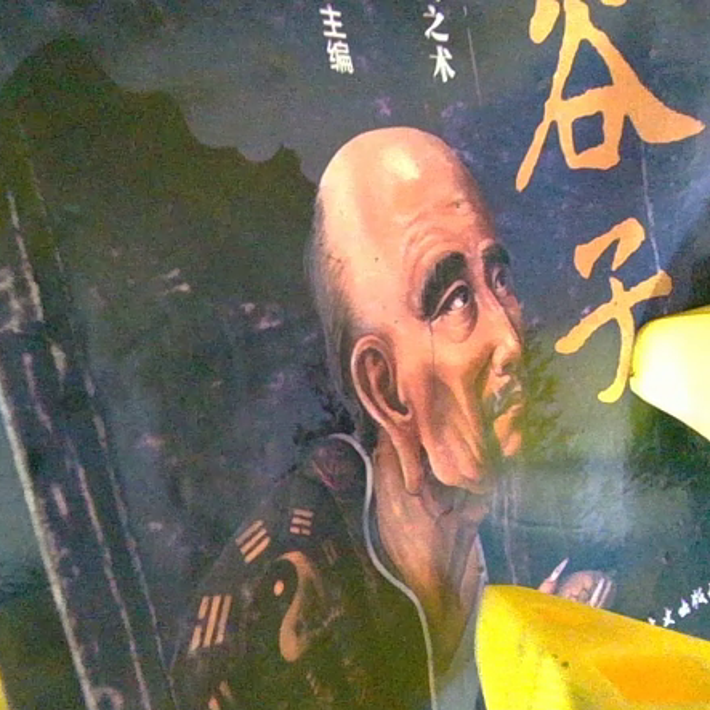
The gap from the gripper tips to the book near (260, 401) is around 0.038m.
